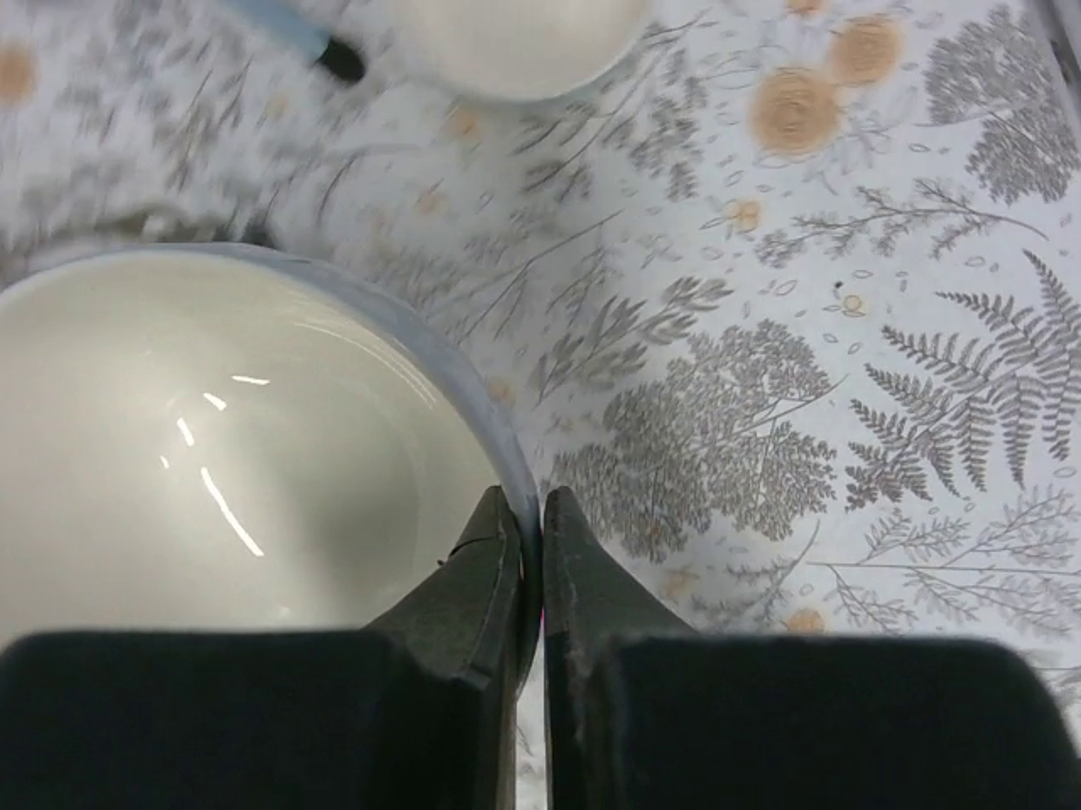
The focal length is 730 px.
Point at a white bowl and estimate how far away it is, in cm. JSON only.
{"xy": [517, 51], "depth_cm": 34.4}
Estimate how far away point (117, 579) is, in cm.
16.1
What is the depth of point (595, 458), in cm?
36.2
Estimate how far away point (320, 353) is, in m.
0.159
